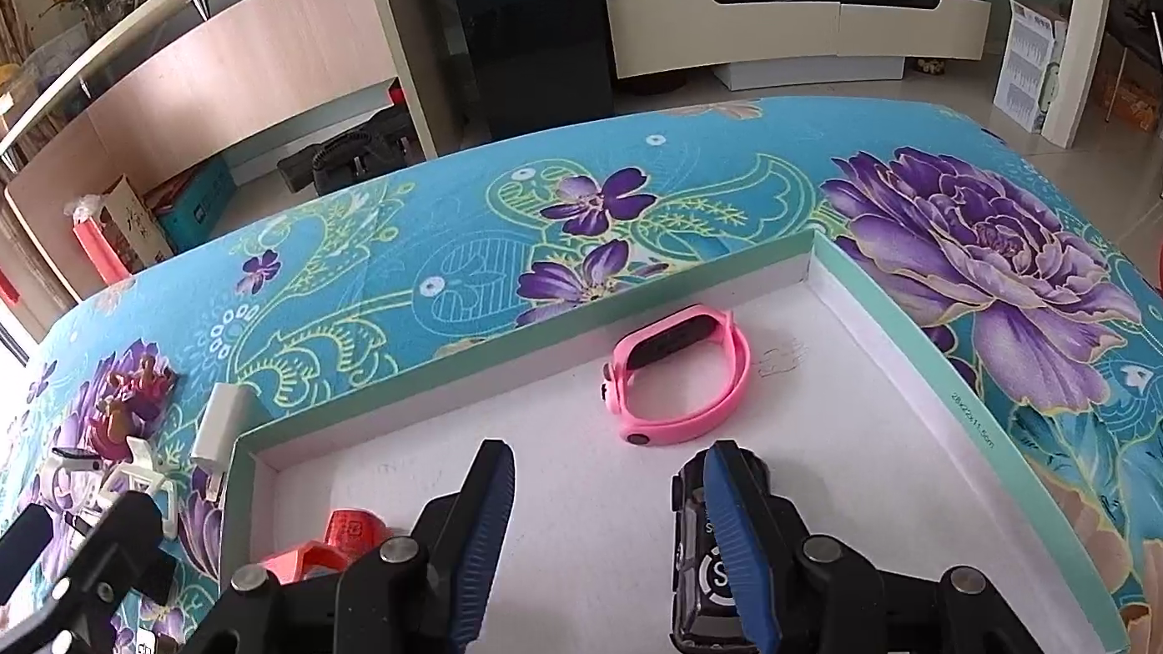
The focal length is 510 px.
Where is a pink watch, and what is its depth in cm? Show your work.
Pixel: (688, 326)
Edge pixels: (609, 411), (748, 346)
Span in the image = sqrt((748 - 609)^2 + (411 - 346)^2) = 153 px
True span: about 6.3 cm
Distance from the camera = focal length * true span / span in the image = 510 * 6.3 / 153 = 21.0 cm
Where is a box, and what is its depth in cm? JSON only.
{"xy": [188, 202], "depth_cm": 117.7}
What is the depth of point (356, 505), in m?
0.193
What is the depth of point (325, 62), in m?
1.109
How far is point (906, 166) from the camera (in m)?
0.291
